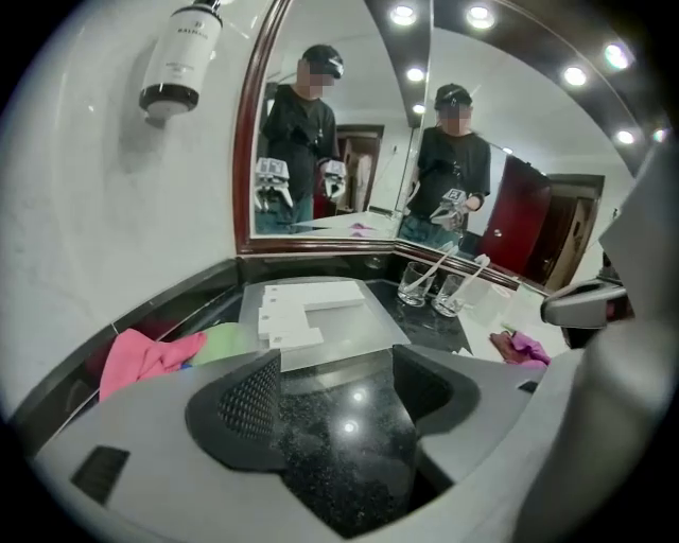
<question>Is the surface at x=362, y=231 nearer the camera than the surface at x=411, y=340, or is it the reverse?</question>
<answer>The surface at x=411, y=340 is closer to the camera.</answer>
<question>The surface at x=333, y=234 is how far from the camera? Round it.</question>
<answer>The camera is 0.35 metres from the surface at x=333, y=234.</answer>
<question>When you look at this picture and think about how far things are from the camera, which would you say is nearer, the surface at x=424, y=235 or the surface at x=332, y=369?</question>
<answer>The nearer one is the surface at x=332, y=369.</answer>
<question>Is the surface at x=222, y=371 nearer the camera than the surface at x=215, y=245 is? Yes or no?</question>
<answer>Yes.</answer>
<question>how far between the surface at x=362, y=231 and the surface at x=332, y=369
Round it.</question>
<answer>I get 0.30 metres.</answer>
